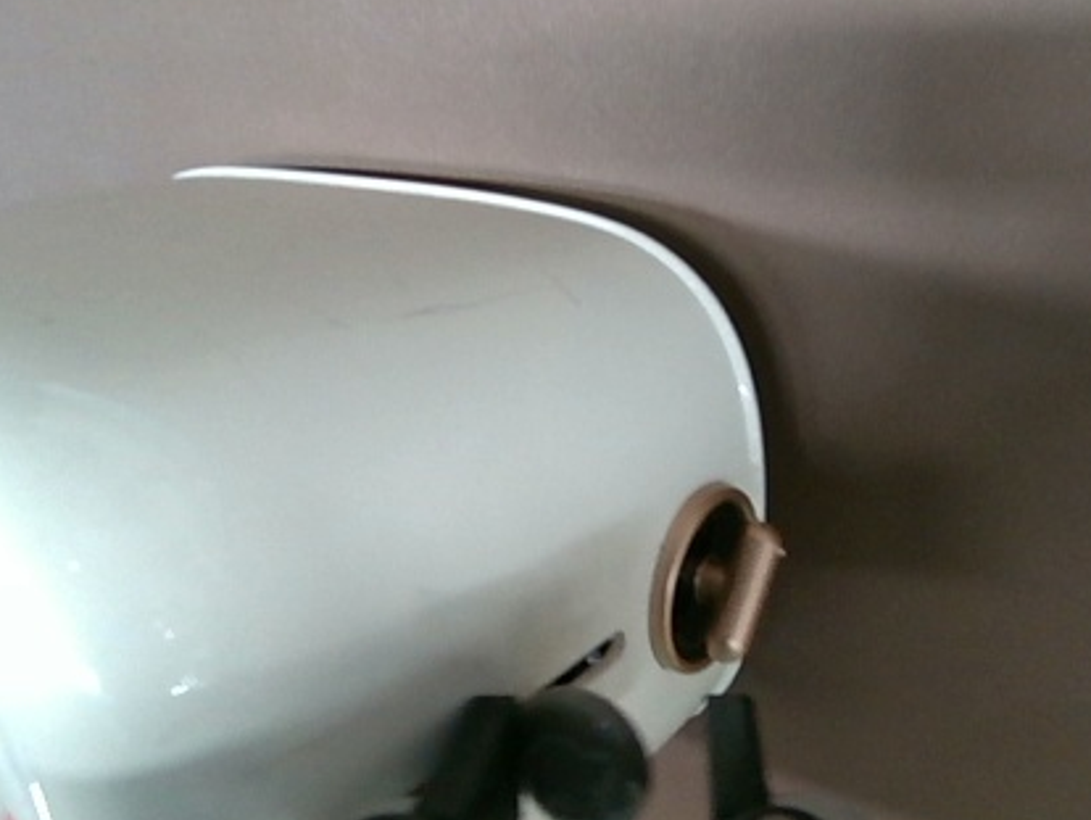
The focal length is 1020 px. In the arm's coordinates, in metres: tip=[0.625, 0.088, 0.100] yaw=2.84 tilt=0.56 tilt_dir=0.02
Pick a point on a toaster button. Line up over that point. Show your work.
Toaster button: pixel (718, 586)
Spot straight below the gripper: (614, 730)
Error right in the picture ≈ -0.010 m (measured parallel to the ground, though from here the point appears right of the landing spot)
Error up in the picture ≈ -0.003 m
Picture right, in the arm's axes = (cos(yaw), sin(yaw)) = (cos(2.84), sin(2.84)) = (-0.955, 0.297)
Picture up, in the arm's axes = (-sin(yaw), cos(yaw)) = (-0.297, -0.955)
Move = error right × picture right + error up × picture up = -0.010 × (-0.955, 0.297) + (-0.003) × (-0.297, -0.955) = (0.010, 0.000) m
New position = tip + move = (0.625, 0.088) + (0.010, 0.000) = (0.635, 0.088) m
Length of the move = √(0.010² + 0.000²) = 0.010 m
Already lined up (within 0.02 m)? 0.010 < 0.02, so yes
